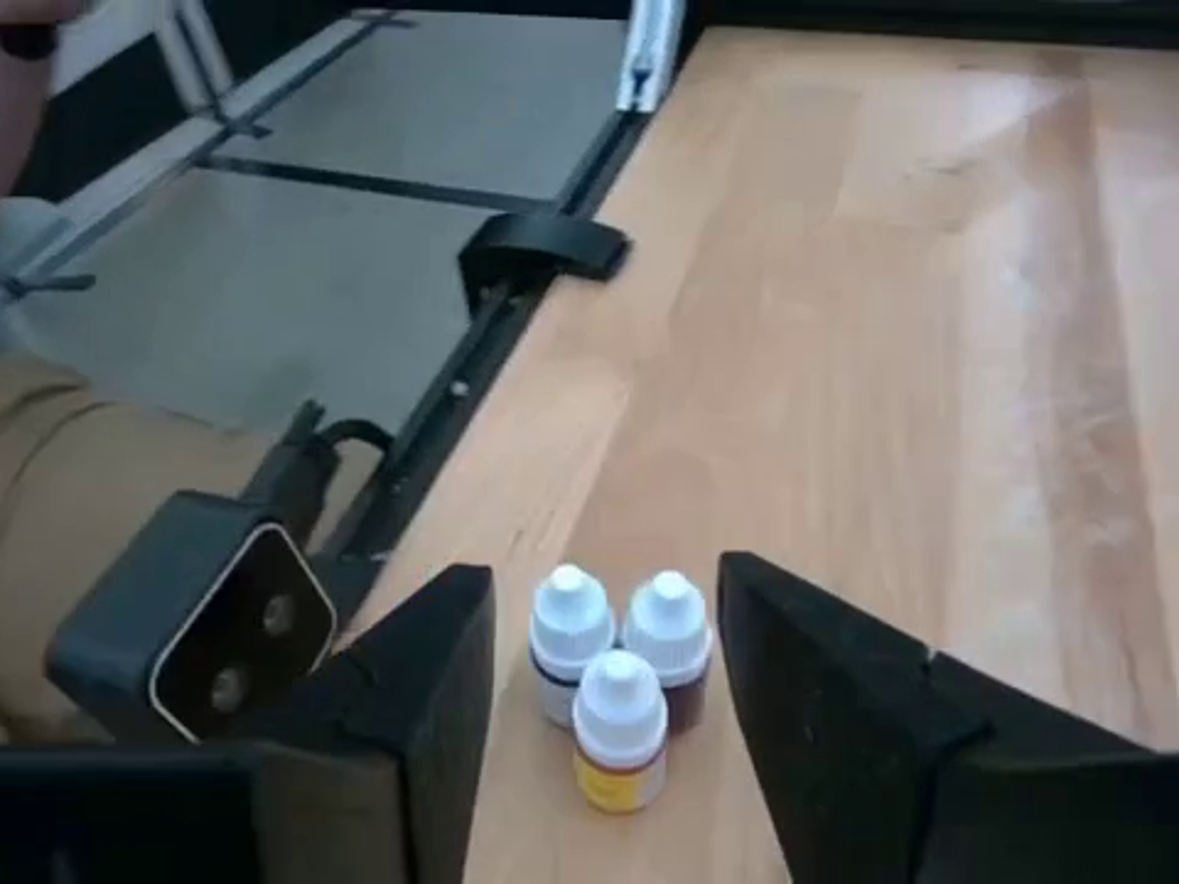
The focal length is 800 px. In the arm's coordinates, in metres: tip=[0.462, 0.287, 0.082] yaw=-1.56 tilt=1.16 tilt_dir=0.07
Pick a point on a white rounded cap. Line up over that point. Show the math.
White rounded cap: pixel (573, 622)
Where the gripper would land: (623, 729)
Offset right in the image ≈ -0.008 m
Offset up in the image ≈ 0.019 m
Image right, in the arm's axes = (cos(yaw), sin(yaw)) = (cos(-1.56), sin(-1.56)) = (0.011, -1.000)
Image up, in the arm's axes = (-sin(yaw), cos(yaw)) = (1.000, 0.011)
Move = offset right × image right + offset up × image up = -0.008 × (0.011, -1.000) + 0.019 × (1.000, 0.011) = (0.019, 0.008) m
Goal = tip + move = (0.462, 0.287) + (0.019, 0.008) = (0.481, 0.295) m
Distance to move = √(0.019² + 0.008²) = 0.021 m
Lined up before moving (within 0.02 m)? 0.021 ≥ 0.02, so no
